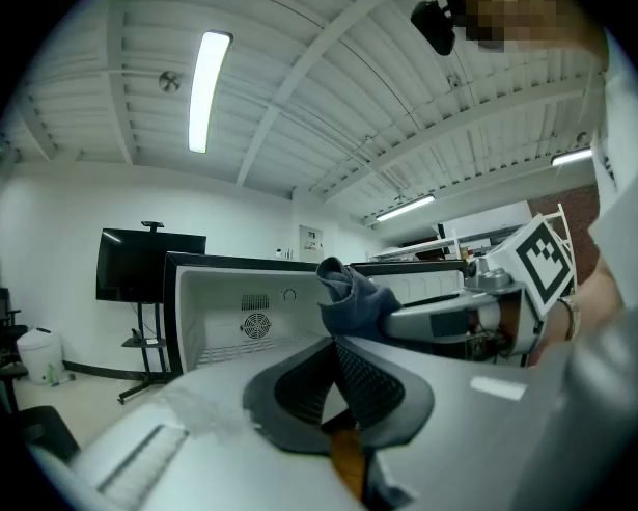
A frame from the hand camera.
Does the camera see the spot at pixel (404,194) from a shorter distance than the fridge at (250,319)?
no
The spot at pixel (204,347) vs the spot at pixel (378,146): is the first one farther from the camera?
no
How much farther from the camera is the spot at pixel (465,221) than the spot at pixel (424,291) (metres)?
2.15 m
